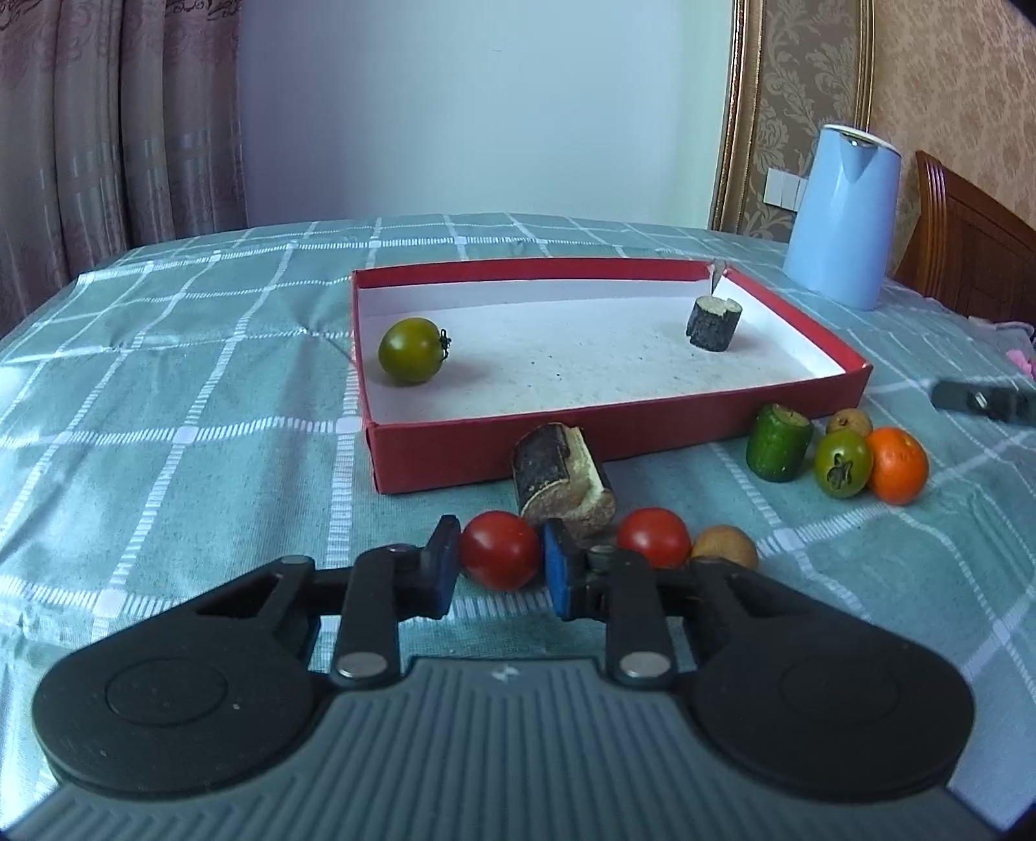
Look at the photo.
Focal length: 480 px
If the hand sits mid-frame, which side of it, left or right, has less room to spare because of the green tomato at (x=842, y=463)? right
After a horizontal flip of the picture, would the round red cherry tomato at (x=500, y=549) sit further to the left or right than the green tomato at (x=842, y=463)? right
A laser rangefinder at the camera fires one pulse that strikes both the round red cherry tomato at (x=500, y=549) and the olive-green tomato at (x=410, y=351). Does the reflection off the round red cherry tomato at (x=500, y=549) come back later? no
